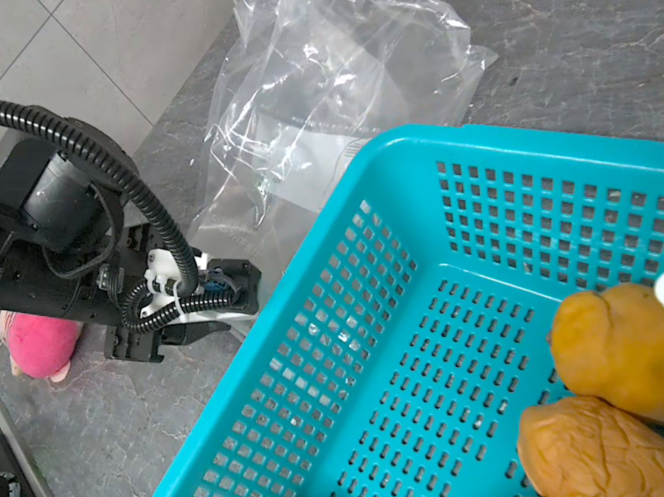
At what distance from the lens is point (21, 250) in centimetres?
26.0

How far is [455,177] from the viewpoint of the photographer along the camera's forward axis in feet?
1.018

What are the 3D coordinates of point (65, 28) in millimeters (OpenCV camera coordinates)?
(-388, -296, 661)

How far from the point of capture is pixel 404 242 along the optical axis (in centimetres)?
35.6

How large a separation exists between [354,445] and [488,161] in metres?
0.197

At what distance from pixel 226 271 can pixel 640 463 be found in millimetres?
228

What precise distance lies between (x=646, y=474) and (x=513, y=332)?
0.397 ft

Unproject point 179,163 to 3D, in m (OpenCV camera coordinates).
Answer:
(-0.210, -0.106, 0.625)

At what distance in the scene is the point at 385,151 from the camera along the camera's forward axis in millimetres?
320

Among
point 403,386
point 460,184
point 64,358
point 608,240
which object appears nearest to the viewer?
point 608,240

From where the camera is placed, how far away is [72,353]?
52.7cm

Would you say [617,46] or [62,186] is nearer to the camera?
[62,186]

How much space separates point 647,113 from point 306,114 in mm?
265

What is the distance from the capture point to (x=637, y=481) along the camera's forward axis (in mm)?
210

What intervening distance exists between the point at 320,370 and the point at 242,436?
0.218 ft

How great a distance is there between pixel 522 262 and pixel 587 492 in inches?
5.54

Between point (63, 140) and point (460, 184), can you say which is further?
point (460, 184)

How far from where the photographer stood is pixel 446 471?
0.298 metres

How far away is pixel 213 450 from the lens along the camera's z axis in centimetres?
26.9

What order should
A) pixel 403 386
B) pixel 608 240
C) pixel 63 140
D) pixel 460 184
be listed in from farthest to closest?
pixel 403 386, pixel 460 184, pixel 608 240, pixel 63 140

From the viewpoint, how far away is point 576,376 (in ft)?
0.826

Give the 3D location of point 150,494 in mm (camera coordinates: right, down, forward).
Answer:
(-159, 200, 384)

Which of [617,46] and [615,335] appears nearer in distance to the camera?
[615,335]
